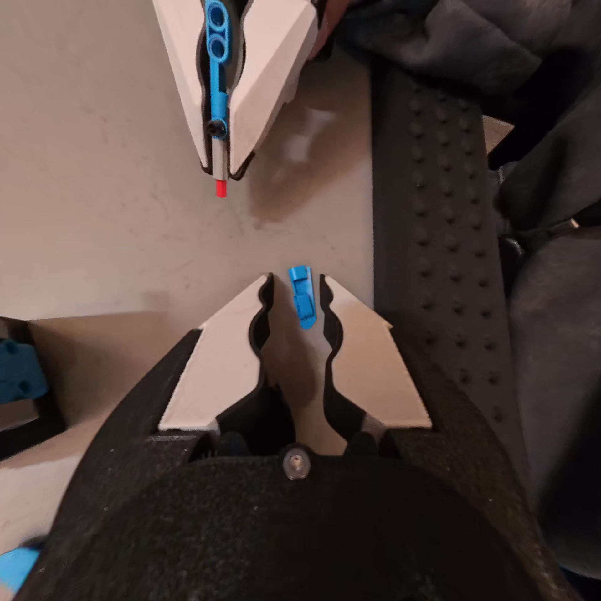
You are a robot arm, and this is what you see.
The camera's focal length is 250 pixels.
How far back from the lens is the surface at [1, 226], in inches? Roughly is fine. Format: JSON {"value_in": 5}
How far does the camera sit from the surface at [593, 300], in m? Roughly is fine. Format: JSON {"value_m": 0.17}
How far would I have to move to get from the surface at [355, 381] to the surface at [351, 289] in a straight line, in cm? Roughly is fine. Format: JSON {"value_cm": 10}
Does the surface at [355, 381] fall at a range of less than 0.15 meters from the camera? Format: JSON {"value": true}
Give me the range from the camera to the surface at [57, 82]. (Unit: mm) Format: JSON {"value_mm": 147}
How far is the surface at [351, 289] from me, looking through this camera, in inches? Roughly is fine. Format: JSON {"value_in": 7}
